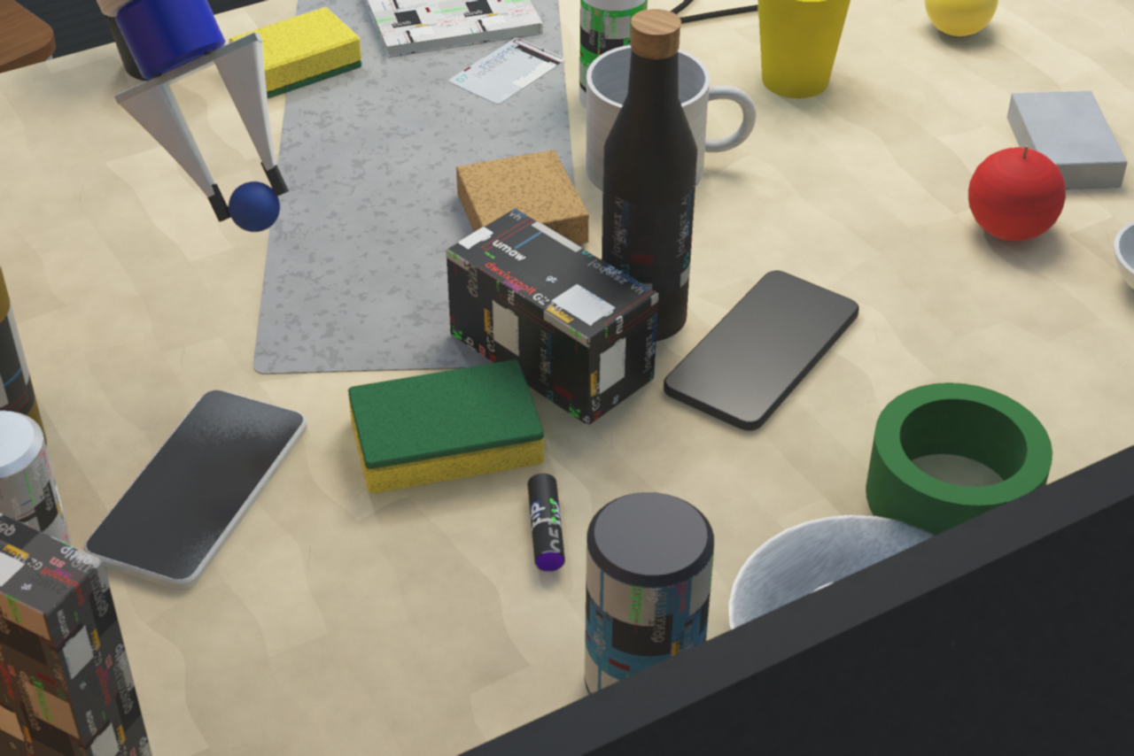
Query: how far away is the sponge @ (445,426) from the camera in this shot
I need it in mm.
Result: 1118 mm.
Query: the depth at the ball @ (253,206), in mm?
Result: 1115 mm.
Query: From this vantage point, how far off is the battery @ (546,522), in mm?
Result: 1071 mm.
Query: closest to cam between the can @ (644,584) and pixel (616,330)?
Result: The can @ (644,584).
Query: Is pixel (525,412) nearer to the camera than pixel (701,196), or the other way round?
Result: Pixel (525,412).
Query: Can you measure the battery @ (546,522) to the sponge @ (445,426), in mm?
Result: 97 mm.
